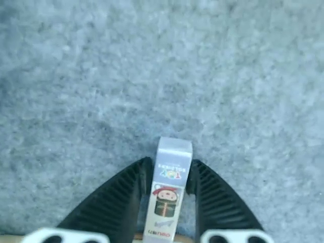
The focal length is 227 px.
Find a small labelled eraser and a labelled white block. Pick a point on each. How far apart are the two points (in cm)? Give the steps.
Small labelled eraser: pixel (167, 203), depth ≈ 10.7 cm
Labelled white block: pixel (171, 152), depth ≈ 9.8 cm
Difference across the image ≈ 2.5 cm
Depth difference = 10.7 - 9.8 = 0.9 cm
Total distance = √(difference across the image² + depth difference²) = √(2.5² + 0.9²) = 2.7 cm
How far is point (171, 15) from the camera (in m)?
0.095
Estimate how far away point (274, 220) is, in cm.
13.0
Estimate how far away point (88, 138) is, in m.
0.115
